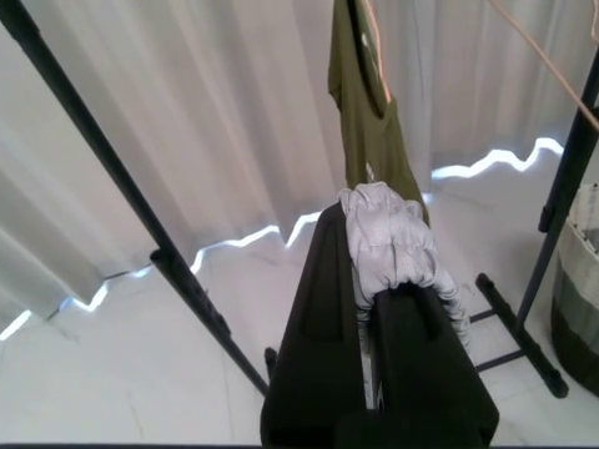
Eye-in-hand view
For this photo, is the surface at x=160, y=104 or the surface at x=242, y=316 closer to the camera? the surface at x=160, y=104
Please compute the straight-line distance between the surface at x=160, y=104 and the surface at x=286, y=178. approx. 49.1 centimetres
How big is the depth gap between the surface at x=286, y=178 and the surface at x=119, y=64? approx. 40.7 centimetres
